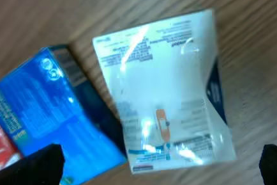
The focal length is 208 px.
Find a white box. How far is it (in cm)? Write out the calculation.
Location: (167, 87)
Edges: (152, 23), (174, 168)
Size in pixels = √((174 − 152)² + (168 − 23)²) = 147 px
Actual size ≈ 10.7 cm
Depth = focal length × actual size ÷ size in pixels = 208 × 10.7 ÷ 147 = 15.1 cm
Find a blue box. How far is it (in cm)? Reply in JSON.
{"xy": [47, 112], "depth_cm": 16.7}
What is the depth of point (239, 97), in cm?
17.6
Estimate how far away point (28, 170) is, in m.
0.072
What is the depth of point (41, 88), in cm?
16.2
